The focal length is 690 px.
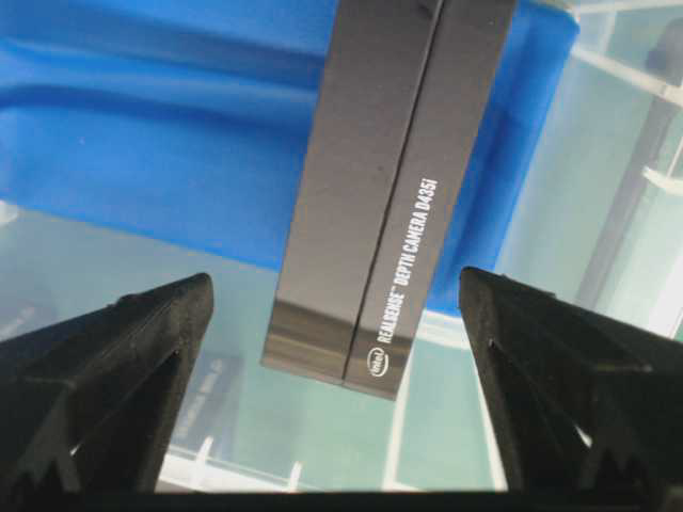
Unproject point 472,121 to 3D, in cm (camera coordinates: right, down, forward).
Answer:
(4.2, -4.5, 21.7)

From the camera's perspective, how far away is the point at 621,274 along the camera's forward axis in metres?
0.18

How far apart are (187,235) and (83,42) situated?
0.10 meters

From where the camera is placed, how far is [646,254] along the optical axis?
0.585 feet

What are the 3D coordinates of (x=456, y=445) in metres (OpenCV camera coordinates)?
(0.068, 0.102, 0.396)

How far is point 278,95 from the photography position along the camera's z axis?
305 mm

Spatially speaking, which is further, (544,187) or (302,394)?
(302,394)

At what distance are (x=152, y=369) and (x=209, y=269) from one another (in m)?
0.24

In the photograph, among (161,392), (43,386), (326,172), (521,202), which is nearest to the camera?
(43,386)

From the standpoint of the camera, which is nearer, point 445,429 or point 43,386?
point 43,386

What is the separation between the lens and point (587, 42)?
0.915 ft

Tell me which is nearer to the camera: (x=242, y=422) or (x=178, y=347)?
(x=178, y=347)

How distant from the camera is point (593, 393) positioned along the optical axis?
0.300 feet

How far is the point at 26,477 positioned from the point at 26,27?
29.0 cm

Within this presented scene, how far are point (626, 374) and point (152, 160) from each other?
0.28 m

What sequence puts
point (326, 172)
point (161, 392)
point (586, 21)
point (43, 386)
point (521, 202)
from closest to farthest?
point (43, 386), point (161, 392), point (326, 172), point (586, 21), point (521, 202)

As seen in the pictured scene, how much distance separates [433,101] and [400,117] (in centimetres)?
1.1

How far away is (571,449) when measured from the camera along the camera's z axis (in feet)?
0.38

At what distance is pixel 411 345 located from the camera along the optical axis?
0.24 m

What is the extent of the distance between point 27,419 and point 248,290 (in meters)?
0.29

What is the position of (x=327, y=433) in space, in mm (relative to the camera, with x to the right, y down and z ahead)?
(-5, 97, 404)

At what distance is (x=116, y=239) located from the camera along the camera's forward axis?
35.8cm

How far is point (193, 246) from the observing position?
0.34 meters
